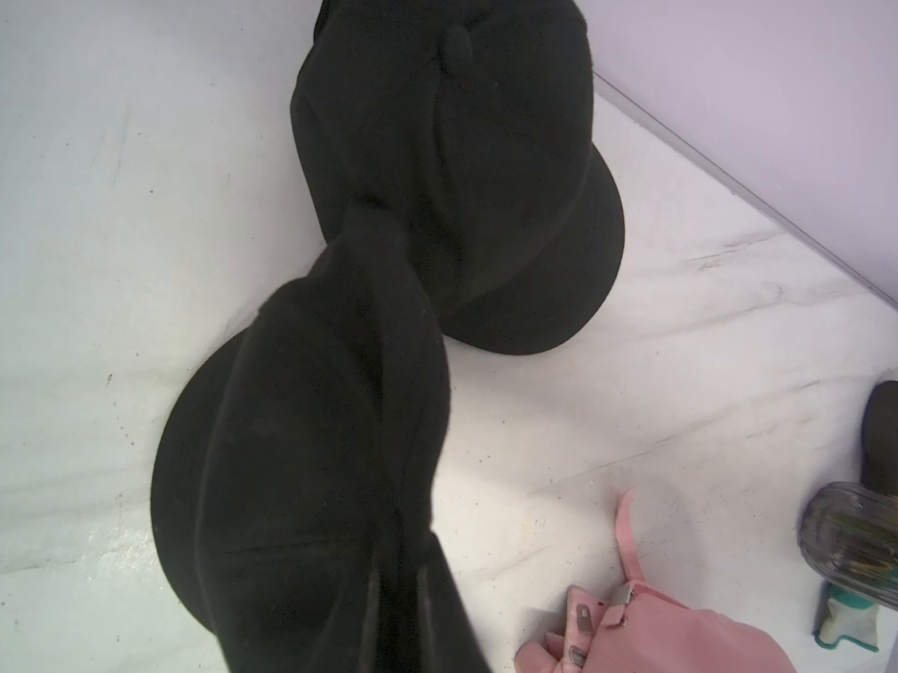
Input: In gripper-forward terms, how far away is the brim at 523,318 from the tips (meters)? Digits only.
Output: 0.205
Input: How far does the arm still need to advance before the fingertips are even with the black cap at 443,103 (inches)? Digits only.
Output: 5.3
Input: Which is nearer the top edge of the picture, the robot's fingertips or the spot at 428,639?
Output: The robot's fingertips
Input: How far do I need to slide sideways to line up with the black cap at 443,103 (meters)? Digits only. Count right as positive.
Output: +0.018
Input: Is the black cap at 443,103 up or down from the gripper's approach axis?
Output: up
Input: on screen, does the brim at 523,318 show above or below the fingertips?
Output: Above
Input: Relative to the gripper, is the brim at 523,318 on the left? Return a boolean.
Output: False
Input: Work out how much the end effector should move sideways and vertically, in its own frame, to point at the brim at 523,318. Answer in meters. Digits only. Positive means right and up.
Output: (+0.091, -0.032)
